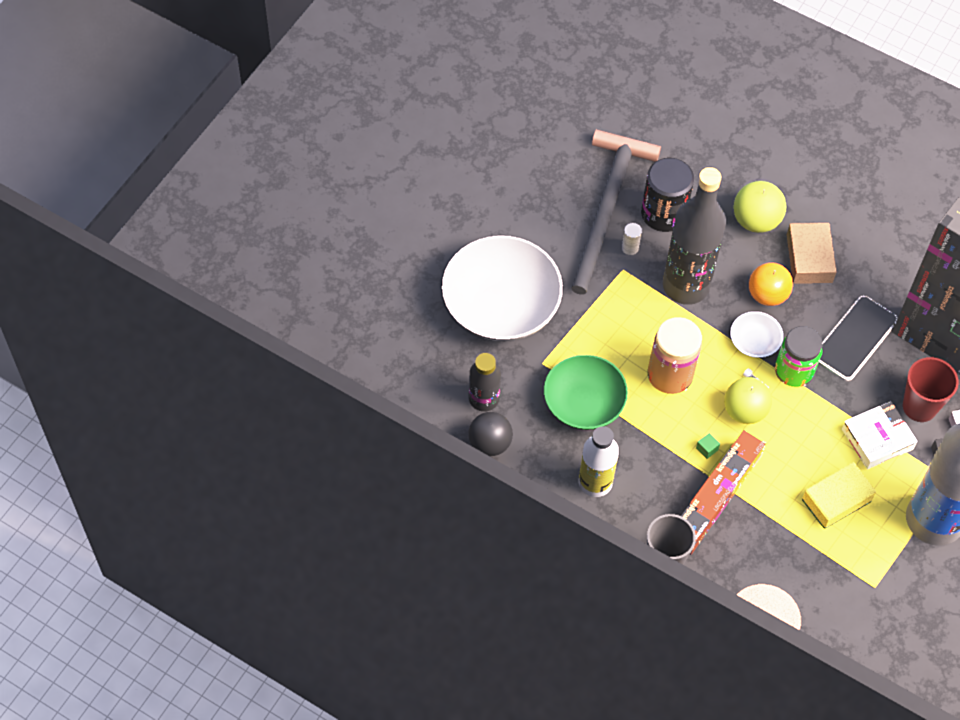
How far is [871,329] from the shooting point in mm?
2933

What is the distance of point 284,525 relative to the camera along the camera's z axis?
282.8 centimetres

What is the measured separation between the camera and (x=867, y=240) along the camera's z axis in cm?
302.3

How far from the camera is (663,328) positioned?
279.1 centimetres

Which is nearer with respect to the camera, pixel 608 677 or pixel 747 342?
pixel 608 677

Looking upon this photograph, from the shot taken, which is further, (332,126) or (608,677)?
(332,126)

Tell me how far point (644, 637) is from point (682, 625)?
10.9 cm

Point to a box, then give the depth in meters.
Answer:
(811, 253), 2.969 meters

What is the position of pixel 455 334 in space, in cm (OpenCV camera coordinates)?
(-3.8, -4.0, 292.4)

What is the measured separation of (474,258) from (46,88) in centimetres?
104.9

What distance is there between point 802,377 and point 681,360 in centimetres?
20.5

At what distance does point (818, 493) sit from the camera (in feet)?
9.056

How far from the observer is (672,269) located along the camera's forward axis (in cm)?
289.8

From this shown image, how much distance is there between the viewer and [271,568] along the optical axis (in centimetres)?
303.7

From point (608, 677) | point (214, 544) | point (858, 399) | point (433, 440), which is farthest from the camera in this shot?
point (214, 544)

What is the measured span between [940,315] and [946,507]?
0.326m

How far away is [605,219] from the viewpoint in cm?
300.4

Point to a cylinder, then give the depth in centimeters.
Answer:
(631,239), 296.0 centimeters

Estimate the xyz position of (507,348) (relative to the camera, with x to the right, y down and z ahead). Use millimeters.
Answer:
(43, -18, 2914)
